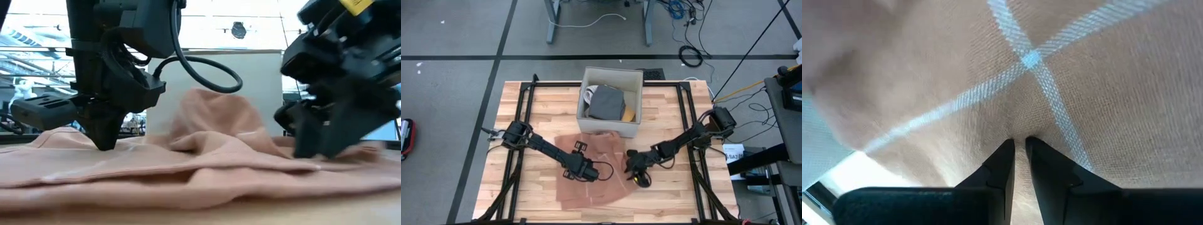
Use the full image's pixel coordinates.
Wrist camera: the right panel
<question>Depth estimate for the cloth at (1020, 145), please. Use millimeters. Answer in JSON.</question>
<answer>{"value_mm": 108}</answer>
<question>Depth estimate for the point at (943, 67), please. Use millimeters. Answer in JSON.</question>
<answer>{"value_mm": 103}</answer>
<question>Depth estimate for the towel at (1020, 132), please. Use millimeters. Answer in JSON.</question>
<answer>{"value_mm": 104}</answer>
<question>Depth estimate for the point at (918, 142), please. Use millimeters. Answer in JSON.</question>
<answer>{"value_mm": 135}</answer>
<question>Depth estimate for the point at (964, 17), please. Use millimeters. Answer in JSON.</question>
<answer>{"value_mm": 88}</answer>
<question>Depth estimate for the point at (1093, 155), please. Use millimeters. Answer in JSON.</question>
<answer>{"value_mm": 97}</answer>
